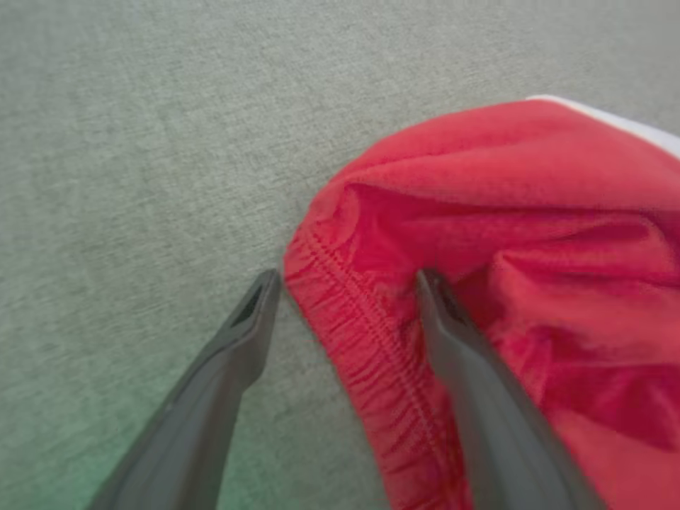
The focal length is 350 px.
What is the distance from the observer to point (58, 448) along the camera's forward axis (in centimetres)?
7.4

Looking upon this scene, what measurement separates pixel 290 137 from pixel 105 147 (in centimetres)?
5.7

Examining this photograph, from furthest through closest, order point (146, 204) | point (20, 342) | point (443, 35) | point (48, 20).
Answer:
point (443, 35)
point (48, 20)
point (146, 204)
point (20, 342)

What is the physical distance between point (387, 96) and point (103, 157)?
0.342 ft

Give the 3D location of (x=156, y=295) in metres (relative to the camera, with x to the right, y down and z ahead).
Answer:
(-0.049, 0.011, 0.092)

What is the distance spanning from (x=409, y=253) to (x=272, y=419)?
0.061m

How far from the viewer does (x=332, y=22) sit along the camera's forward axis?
15.4cm

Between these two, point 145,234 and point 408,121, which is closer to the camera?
point 145,234

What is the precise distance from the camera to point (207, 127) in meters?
0.117

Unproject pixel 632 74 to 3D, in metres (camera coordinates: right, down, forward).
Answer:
(0.178, -0.110, 0.204)

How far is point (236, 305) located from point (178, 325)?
1.6 centimetres

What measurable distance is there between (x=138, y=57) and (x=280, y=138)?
5.9cm

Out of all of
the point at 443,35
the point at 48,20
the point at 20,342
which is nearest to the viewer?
the point at 20,342

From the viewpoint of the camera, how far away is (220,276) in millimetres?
98

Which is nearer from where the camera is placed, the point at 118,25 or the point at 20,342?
the point at 20,342

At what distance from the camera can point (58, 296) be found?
8.6cm

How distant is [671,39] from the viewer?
0.243 meters

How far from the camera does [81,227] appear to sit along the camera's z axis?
94 millimetres

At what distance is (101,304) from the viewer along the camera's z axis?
0.289 ft

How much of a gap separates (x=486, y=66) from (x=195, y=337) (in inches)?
6.87

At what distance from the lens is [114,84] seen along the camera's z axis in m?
0.116

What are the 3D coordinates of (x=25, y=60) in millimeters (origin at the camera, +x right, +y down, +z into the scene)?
(-105, -65, 113)

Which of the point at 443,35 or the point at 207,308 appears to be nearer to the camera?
the point at 207,308
